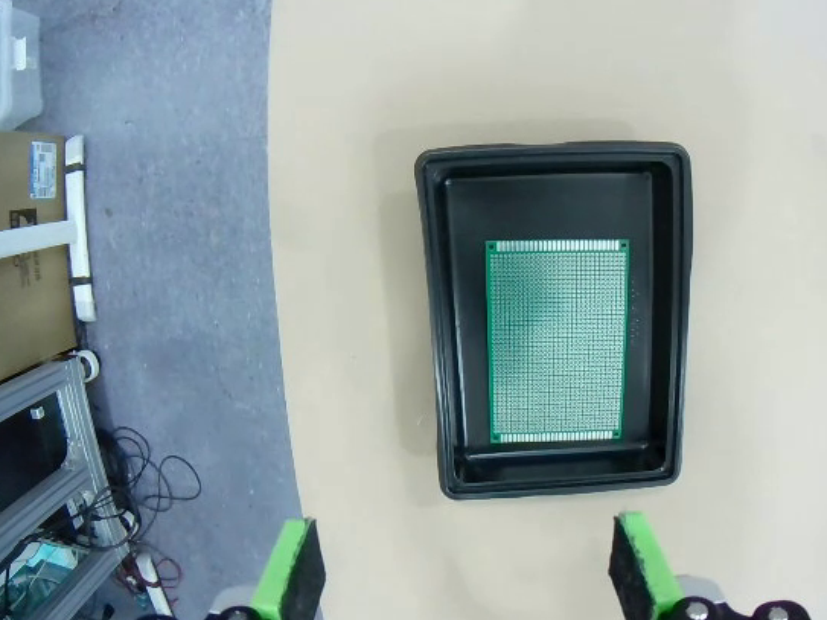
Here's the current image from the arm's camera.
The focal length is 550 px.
1. Which half of the photo could be discarded by mistake without losing the green perforated circuit board seen at (555, 291), left or right?
1) right
2) left
2) left
2. If this photo were printed on thin paper and viewed from the back against a light, which side would the shallow black plastic tray seen at (606, 191) be on, left or right?
1) left
2) right
1) left
